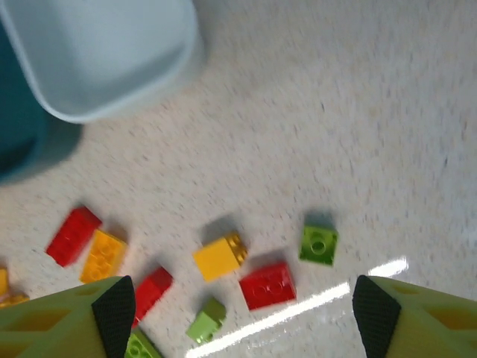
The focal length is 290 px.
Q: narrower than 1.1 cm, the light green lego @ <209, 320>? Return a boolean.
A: false
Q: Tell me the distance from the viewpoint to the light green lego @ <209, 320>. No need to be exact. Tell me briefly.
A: Along the camera's viewing axis, the light green lego @ <209, 320> is 28 cm out.
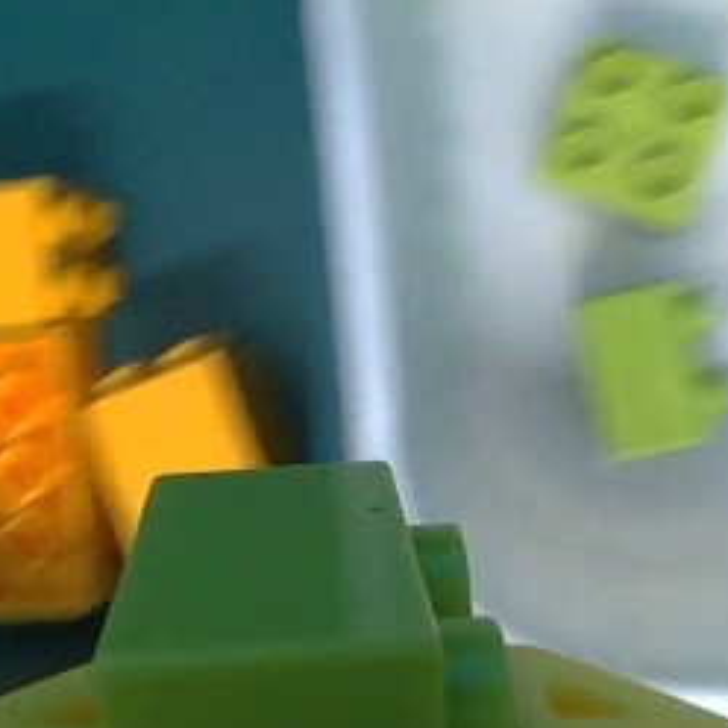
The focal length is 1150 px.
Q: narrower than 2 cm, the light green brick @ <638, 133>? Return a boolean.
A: false
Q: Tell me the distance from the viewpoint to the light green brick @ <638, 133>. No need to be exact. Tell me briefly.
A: Along the camera's viewing axis, the light green brick @ <638, 133> is 23 cm out.
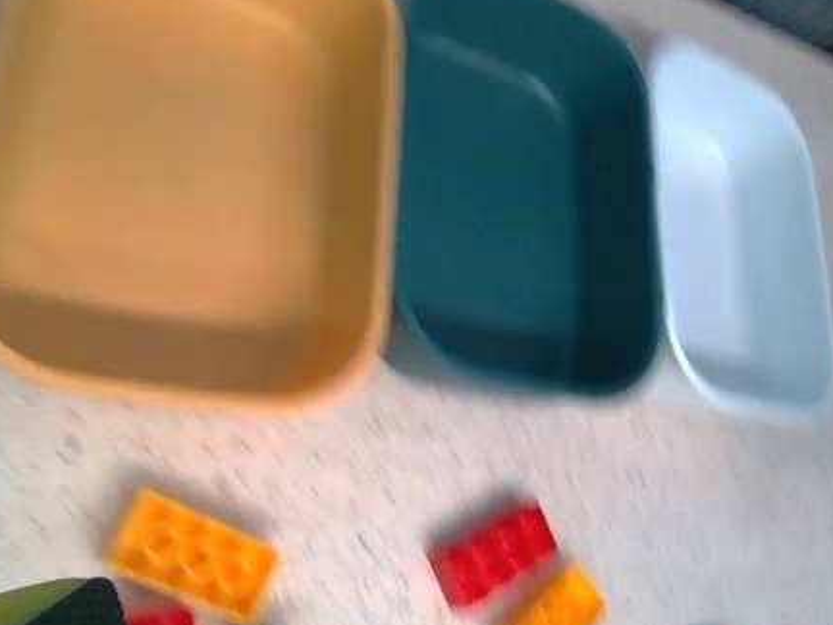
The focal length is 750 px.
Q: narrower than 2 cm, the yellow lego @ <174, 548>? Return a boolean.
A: false
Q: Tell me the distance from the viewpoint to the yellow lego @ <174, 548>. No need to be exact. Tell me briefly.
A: Along the camera's viewing axis, the yellow lego @ <174, 548> is 30 cm out.
